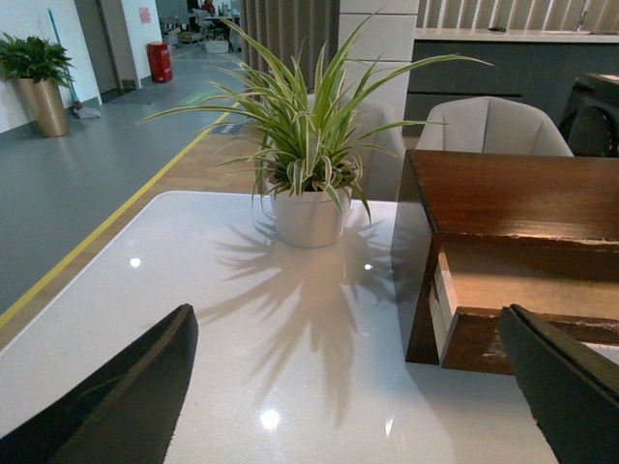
1. Is the drawer seen at (x=483, y=337) at a distance of less than 10 cm from the tips of the gripper fingers?
1. No
2. Yes
1. No
